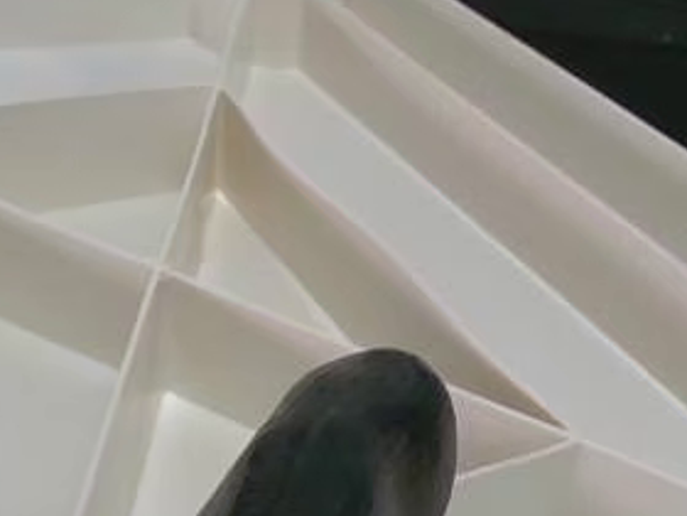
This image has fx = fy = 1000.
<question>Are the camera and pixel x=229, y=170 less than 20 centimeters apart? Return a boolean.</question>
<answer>False</answer>
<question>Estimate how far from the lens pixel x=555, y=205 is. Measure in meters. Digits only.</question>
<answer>0.270</answer>
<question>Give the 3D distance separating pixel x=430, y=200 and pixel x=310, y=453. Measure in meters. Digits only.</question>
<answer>0.234</answer>
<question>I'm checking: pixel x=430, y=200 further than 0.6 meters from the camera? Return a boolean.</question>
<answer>False</answer>
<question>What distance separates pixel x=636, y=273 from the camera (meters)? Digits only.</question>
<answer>0.253</answer>
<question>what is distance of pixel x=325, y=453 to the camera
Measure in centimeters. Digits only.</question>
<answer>7.2</answer>
